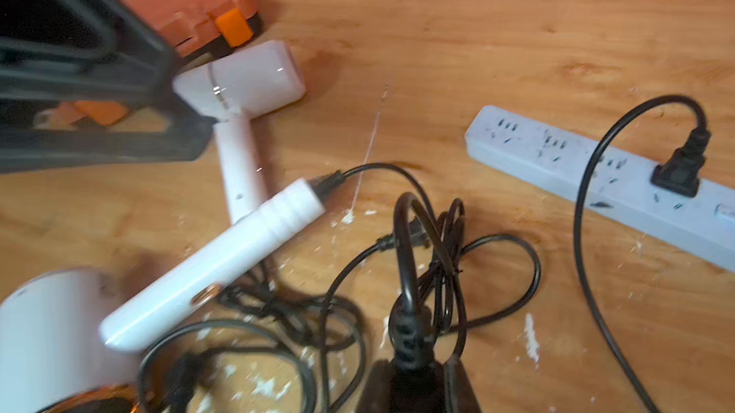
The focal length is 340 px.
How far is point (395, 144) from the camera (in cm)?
34.7
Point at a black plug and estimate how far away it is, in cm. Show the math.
Pixel: (675, 176)
Endpoints: (672, 191), (692, 130)
Size in pixels = √((692 - 672)² + (191 - 130)²) = 64 px
Real size ≈ 4.2 cm
Distance from the camera = focal length · real size / size in pixels = 340 · 4.2 / 64 = 22.3 cm
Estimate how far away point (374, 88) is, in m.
0.40
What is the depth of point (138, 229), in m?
0.34
